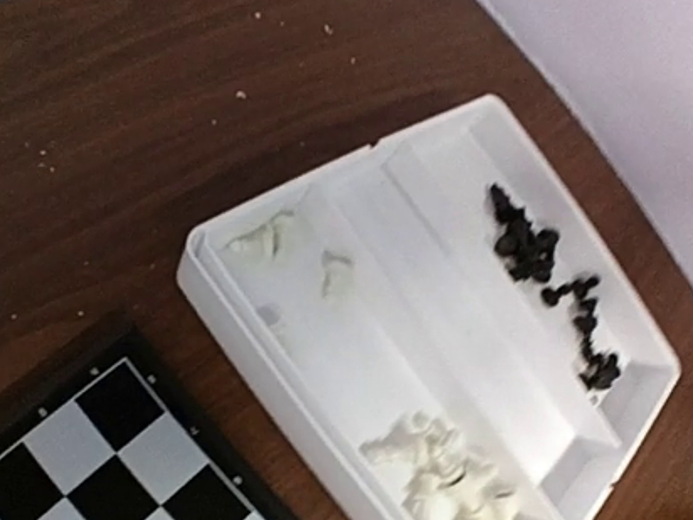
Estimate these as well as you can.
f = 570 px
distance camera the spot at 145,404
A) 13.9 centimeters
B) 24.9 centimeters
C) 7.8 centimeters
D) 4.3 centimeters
B
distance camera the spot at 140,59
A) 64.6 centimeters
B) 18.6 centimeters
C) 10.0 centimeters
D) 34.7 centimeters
D
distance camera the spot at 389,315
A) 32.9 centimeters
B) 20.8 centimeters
A
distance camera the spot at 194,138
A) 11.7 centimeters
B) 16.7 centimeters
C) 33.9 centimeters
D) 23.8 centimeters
C
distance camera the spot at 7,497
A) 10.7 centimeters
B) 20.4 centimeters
B
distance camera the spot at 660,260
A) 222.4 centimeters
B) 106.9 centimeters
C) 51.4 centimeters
C
